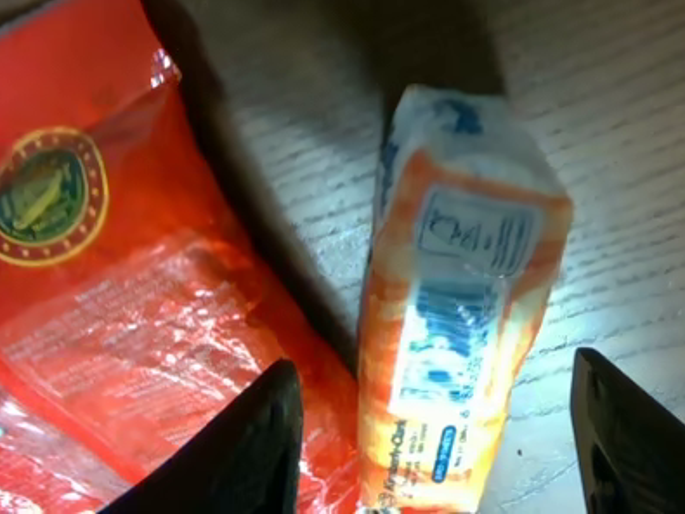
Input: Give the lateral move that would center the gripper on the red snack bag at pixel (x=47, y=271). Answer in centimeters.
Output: 7.5 cm left
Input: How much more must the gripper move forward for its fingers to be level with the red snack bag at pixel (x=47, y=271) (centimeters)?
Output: 2.3 cm
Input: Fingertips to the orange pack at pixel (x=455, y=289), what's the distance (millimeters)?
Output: 22 mm
